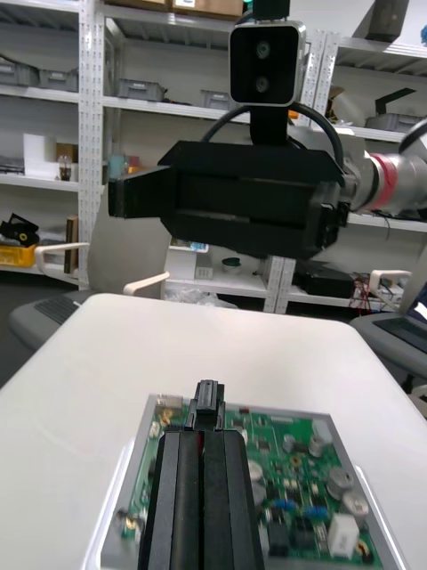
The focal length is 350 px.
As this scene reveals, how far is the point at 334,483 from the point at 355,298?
2.715 m

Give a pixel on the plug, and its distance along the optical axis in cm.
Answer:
(208, 401), 12.4 cm

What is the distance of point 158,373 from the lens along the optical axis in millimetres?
658

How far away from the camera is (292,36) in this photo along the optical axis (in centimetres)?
19.5

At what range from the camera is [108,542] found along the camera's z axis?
8.88 inches

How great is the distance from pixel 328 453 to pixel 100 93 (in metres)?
2.622

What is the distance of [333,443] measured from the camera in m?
0.332

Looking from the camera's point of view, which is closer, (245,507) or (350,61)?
(245,507)

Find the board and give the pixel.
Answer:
(294, 481)

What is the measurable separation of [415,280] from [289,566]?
5.735 feet

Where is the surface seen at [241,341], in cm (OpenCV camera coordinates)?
(7.2, 13.5, 81.6)

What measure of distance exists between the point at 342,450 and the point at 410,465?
0.889ft

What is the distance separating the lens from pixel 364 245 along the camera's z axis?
3.006m

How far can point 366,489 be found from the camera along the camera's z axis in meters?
0.332

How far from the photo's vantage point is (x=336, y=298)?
109.15 inches

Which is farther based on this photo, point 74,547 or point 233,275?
point 233,275

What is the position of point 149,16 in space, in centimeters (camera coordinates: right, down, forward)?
(-39.1, -170.2, 219.6)

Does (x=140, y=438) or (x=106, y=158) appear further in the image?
(x=106, y=158)

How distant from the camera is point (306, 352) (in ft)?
2.632
